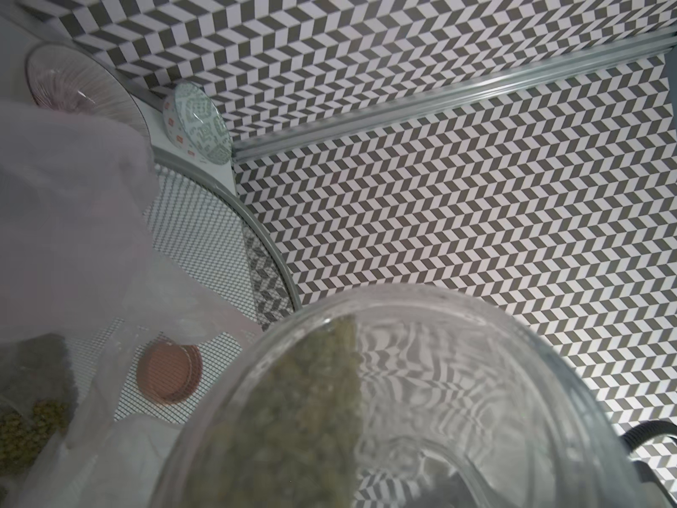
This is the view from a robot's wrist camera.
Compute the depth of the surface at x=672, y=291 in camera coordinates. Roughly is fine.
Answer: The depth is 47 centimeters.
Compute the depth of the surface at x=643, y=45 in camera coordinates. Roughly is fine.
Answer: The depth is 45 centimeters.
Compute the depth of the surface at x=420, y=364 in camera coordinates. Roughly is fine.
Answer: The depth is 9 centimeters.
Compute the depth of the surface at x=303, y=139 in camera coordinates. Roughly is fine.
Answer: The depth is 66 centimeters.
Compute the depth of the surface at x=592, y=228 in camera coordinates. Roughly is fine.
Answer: The depth is 51 centimeters.
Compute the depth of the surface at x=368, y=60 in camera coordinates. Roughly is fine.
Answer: The depth is 47 centimeters.
